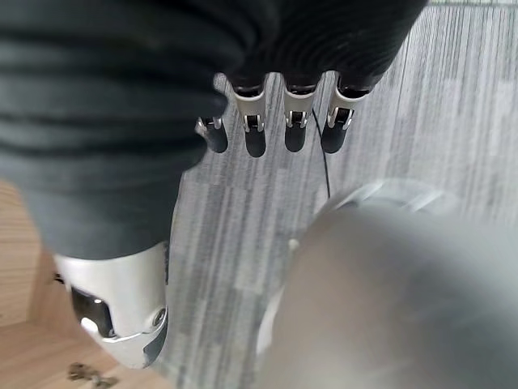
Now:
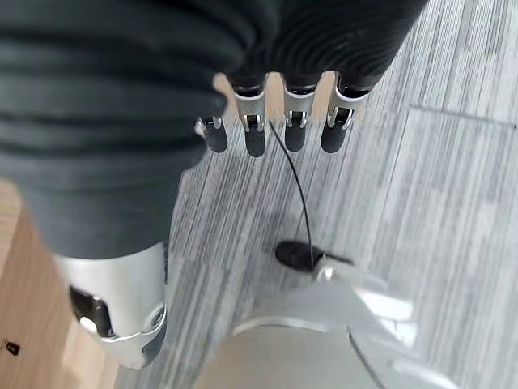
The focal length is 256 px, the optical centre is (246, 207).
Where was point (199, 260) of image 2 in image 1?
[222, 183]
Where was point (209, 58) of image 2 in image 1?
on the gripper
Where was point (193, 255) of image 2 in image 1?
[216, 179]
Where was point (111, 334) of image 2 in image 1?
on the gripper
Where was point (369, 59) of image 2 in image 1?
on the gripper
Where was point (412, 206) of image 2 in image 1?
[426, 98]
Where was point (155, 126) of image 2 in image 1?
on the gripper
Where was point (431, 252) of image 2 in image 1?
[450, 139]
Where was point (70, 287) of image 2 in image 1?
on the gripper
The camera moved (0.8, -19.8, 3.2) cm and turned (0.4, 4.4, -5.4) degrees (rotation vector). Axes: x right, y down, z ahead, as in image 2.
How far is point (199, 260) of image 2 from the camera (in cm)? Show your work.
In image 1: (222, 183)
Lens distortion: small
With the camera's turn undone = (222, 183) rotated by (-0.4, -4.4, 5.4) degrees = (204, 181)
Disparity in y = 181 - 260 = -79 px
Pixels from centre = 181 - 207 = -26 px
Depth = (focal length × move down - pixels from centre × move ahead) / disparity = (256 × (-19.8) - (-26) × 3.2) / (-79) = (-5068.8 - (-83.2)) / (-79) = -4985.6 / (-79) = 63.1 cm
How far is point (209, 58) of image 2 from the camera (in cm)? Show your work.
In image 1: it moves with the camera, so can't triangulate
Depth by eye ≈ 6.0 cm
